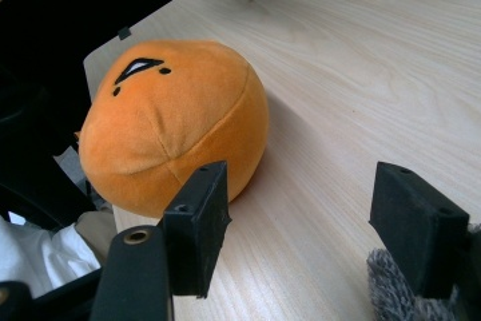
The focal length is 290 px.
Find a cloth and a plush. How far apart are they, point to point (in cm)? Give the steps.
Cloth: pixel (42, 257), depth ≈ 32.3 cm
Plush: pixel (177, 118), depth ≈ 14.5 cm
Difference across the image ≈ 24.7 cm
Depth difference = 32.3 − 14.5 = 17.8 cm
Distance = √(difference across the image² + depth difference²) = √(24.7² + 17.8²) = 30.4 cm
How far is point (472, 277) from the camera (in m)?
0.063
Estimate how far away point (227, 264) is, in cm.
18.3
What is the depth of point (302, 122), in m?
0.234
